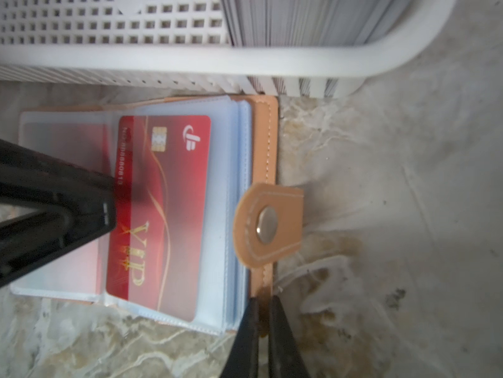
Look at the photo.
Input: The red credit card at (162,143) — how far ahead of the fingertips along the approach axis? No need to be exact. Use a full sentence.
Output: The forward distance from the fingertips along the gripper's axis to the red credit card at (162,143) is 0.04 m.
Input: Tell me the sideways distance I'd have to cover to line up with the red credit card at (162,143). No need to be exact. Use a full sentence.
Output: The side-to-side move that centers the gripper on the red credit card at (162,143) is 0.05 m left.
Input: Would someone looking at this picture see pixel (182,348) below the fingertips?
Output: Yes.
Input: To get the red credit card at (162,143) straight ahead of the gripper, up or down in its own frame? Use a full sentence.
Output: In gripper coordinates, pointing straight at the red credit card at (162,143) requires the gripper to move up.
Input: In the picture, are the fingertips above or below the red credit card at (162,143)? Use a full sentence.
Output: In the picture, the fingertips are below the red credit card at (162,143).
